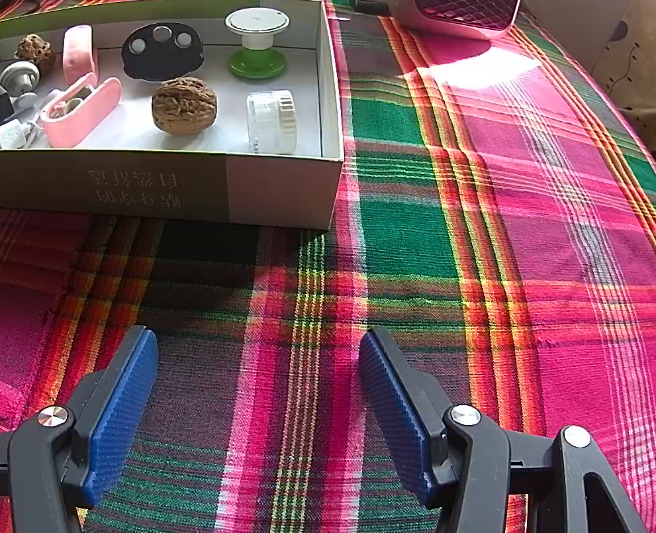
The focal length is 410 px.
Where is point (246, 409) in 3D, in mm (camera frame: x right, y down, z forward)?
(-23, 43, 115)

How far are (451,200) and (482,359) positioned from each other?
0.237ft

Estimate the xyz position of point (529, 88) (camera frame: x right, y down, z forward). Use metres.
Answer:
(0.157, -0.126, 0.258)

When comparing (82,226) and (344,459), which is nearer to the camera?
(344,459)

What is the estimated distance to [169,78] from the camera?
0.190 m

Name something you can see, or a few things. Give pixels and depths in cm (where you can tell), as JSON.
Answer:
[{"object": "black disc", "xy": [162, 49], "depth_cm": 18.7}, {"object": "clear little jar", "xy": [273, 120]}, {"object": "green-and-white spool", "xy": [256, 44], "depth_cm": 18.9}, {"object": "shallow green box", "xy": [59, 187], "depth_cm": 12.7}]

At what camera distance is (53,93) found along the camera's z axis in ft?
0.572

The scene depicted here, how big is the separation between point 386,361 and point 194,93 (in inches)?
5.27

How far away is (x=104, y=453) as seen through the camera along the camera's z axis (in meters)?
0.066

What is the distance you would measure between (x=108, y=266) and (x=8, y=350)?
1.95 inches

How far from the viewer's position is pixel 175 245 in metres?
0.141

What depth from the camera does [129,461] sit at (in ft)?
0.325

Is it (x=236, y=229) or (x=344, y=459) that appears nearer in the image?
(x=344, y=459)

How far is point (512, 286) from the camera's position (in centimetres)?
15.3

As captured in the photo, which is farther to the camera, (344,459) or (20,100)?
(20,100)

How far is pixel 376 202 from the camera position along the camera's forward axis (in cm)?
16.6

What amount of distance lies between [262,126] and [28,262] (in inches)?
4.22

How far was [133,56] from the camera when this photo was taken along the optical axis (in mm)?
182
